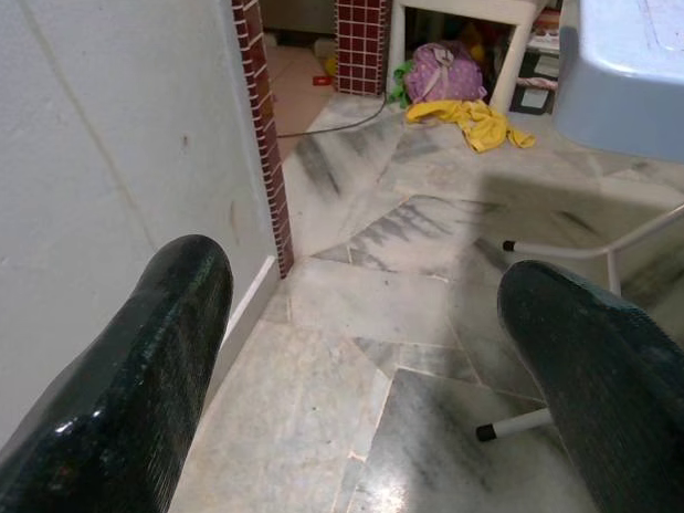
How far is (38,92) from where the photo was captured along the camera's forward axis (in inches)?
16.34

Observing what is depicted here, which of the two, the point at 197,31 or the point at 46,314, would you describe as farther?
the point at 197,31

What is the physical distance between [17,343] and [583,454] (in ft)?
1.749

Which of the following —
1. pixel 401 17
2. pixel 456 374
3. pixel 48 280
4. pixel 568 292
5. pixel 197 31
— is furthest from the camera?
pixel 401 17

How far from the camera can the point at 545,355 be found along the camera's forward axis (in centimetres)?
8.8

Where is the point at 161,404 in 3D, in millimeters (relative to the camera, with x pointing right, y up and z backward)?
(-26, -22, -66)

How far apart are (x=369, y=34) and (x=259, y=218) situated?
2.881 feet

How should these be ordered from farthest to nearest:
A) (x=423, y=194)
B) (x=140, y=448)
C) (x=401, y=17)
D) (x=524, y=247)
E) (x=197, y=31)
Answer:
(x=401, y=17) → (x=423, y=194) → (x=524, y=247) → (x=197, y=31) → (x=140, y=448)

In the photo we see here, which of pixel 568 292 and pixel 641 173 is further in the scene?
pixel 641 173

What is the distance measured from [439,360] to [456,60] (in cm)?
106.3

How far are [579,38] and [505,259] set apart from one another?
878mm

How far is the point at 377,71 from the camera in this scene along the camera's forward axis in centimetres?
151.8

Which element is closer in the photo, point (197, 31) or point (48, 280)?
point (48, 280)

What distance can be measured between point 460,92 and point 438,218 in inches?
22.96

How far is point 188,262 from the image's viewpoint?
0.284ft

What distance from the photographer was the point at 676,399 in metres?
0.061

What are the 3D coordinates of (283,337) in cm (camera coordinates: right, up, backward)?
(-12.5, -17.2, -95.7)

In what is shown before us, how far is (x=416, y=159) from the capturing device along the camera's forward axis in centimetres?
134.5

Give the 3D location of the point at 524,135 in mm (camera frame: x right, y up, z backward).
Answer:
(574, 382, -1409)

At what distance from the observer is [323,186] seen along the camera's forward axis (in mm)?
1266

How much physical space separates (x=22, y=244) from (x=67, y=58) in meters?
0.188

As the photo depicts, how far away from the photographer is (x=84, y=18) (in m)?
0.441

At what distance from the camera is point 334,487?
2.536ft
